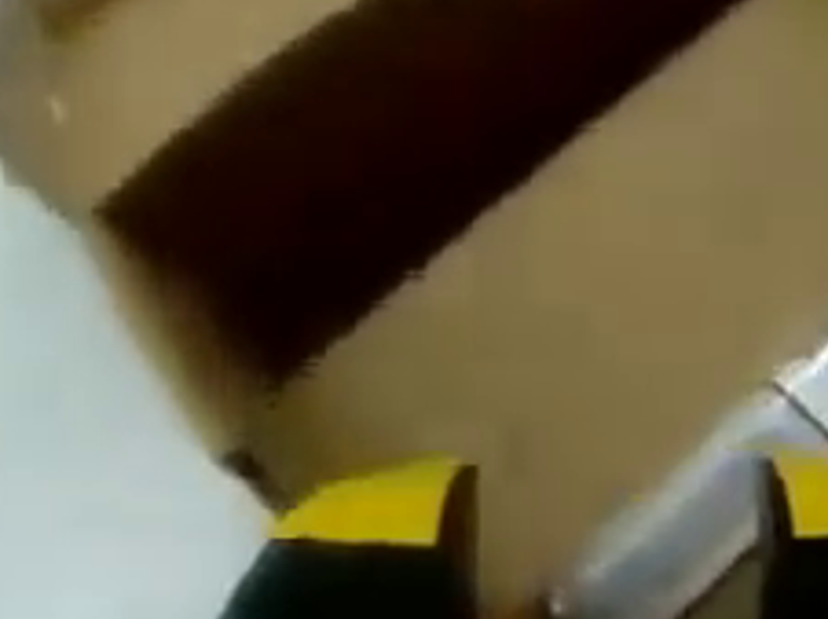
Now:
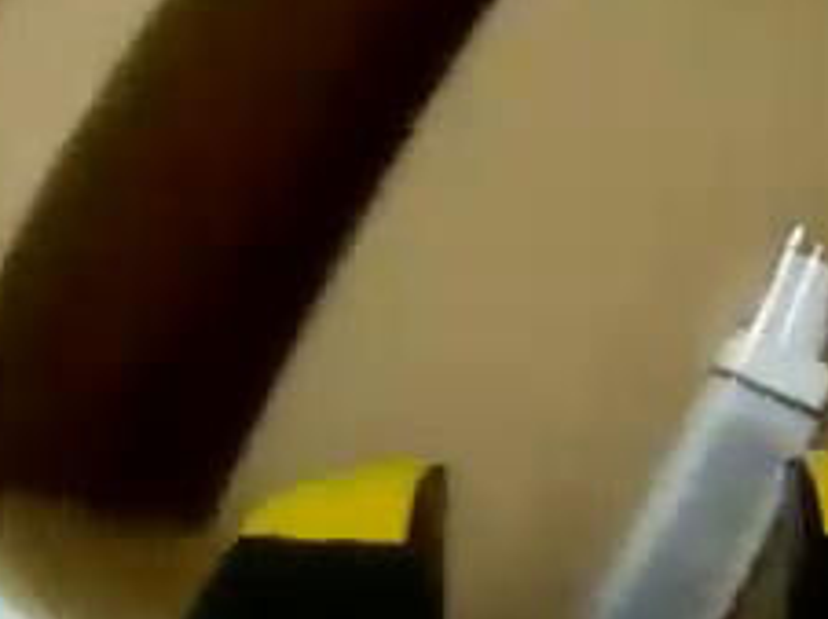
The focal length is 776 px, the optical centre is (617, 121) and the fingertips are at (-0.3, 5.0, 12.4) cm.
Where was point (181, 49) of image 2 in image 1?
[394, 21]
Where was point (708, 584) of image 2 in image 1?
[686, 570]
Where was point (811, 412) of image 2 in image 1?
out of view
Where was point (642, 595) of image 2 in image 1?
[625, 564]
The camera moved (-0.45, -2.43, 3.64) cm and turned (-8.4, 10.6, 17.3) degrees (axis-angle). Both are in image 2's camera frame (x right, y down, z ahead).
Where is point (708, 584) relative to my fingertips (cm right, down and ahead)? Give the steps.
Same point in image 1: (686, 570)
Lens distortion: too large to triangulate
Depth ≈ 14.2 cm
Right of the camera ≈ 1.9 cm
Down from the camera ≈ 9.8 cm
From the fingertips = (right, down, depth) − fingertips = (1.9, 9.8, 14.2) − (-0.3, 5.0, 12.4) = (2.2, 4.8, 1.8) cm
Between the fingers? no
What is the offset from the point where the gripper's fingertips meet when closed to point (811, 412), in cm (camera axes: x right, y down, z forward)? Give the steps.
Same point in image 1: out of view, so can't triangulate
Depth ≈ 15.9 cm
Right of the camera ≈ 4.3 cm
Down from the camera ≈ 6.4 cm
From the fingertips = (right, down, depth) − fingertips = (4.3, 6.4, 15.9) − (-0.3, 5.0, 12.4) = (4.6, 1.4, 3.5) cm
Between the fingers? no
